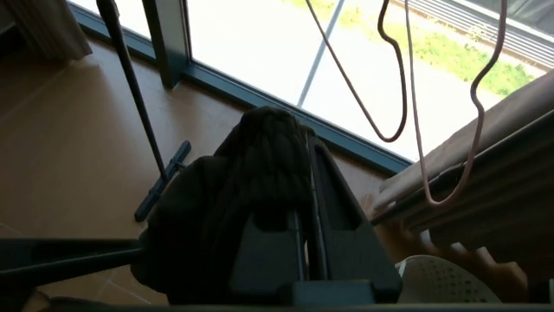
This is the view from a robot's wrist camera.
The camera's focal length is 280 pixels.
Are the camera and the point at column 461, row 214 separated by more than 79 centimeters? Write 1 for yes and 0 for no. 1
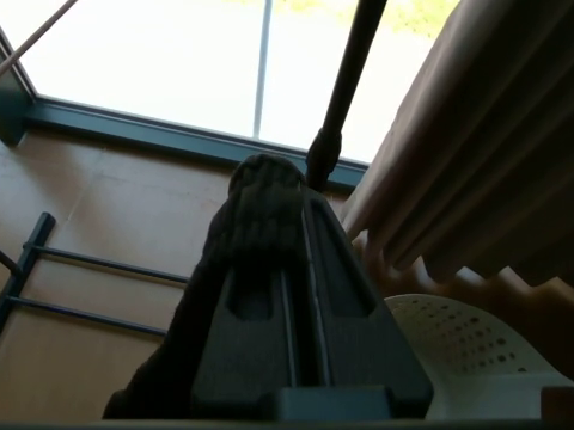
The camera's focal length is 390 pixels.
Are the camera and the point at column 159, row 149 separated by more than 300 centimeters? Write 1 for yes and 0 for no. 0
